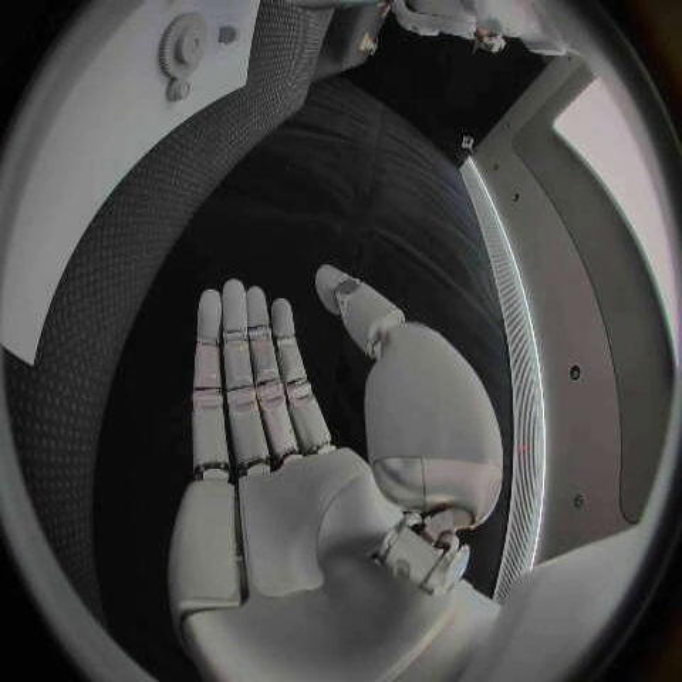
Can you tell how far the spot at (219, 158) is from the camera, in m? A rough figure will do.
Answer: 0.24 m
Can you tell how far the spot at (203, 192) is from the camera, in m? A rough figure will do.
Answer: 0.24 m
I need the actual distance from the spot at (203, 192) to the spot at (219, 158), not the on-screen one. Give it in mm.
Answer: 56 mm
